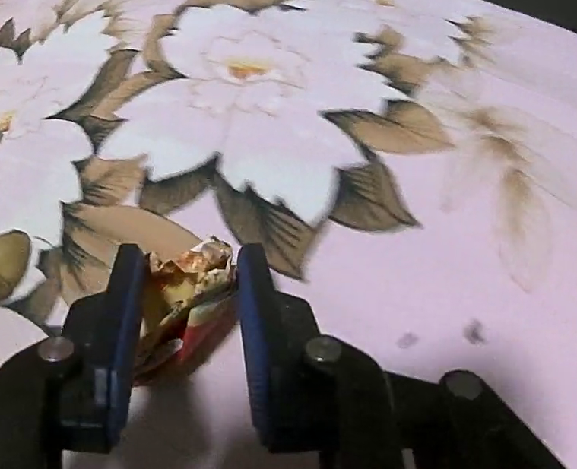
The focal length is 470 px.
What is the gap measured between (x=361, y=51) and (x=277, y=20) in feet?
0.13

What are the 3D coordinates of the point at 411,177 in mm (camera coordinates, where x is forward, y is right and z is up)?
(141, 38, 16)

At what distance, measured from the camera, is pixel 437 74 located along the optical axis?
0.16 metres

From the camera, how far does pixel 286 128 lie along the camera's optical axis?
6.14 inches

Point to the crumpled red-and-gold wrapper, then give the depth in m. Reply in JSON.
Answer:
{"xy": [188, 270], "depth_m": 0.122}

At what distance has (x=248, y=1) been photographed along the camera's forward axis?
0.629ft

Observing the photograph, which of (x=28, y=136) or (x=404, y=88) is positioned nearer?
(x=404, y=88)

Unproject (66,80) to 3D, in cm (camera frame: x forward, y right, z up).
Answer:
(18.9, -10.2, 7.0)

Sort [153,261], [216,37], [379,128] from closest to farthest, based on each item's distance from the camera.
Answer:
[153,261], [379,128], [216,37]

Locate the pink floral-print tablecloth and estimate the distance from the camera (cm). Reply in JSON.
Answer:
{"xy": [461, 209], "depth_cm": 13.4}

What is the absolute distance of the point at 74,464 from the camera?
0.11 meters

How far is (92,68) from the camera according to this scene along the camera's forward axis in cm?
18.8

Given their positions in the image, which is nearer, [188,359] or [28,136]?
[188,359]

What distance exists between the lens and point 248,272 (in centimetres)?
10.9

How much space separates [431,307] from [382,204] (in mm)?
35

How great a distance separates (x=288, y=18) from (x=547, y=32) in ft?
0.43

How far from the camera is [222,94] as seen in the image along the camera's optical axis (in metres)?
0.17

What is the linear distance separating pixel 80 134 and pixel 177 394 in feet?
0.37

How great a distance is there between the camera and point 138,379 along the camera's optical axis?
123 mm
